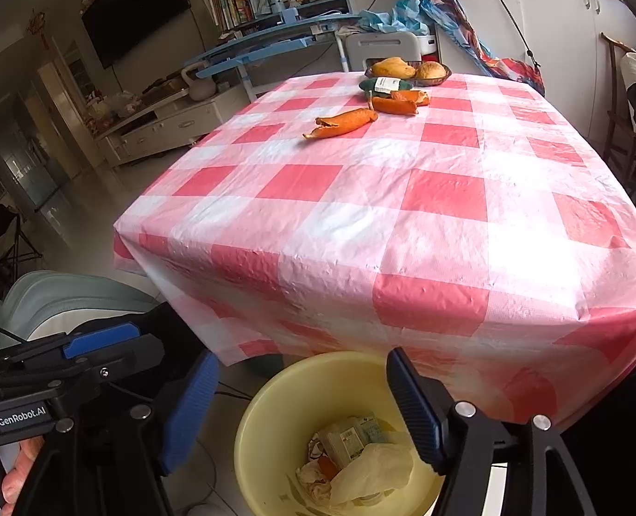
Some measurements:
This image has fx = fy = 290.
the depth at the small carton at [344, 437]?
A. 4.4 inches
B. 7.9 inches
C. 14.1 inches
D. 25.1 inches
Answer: C.
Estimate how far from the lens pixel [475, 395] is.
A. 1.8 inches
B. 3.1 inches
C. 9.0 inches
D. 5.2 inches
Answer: C.
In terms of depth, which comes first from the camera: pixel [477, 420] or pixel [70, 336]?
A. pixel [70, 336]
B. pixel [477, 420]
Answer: B.
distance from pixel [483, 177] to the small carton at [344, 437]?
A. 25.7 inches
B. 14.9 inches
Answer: B.
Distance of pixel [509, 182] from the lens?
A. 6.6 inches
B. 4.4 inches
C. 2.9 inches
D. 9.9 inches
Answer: A.
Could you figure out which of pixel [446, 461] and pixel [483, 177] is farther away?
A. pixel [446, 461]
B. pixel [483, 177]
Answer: B.
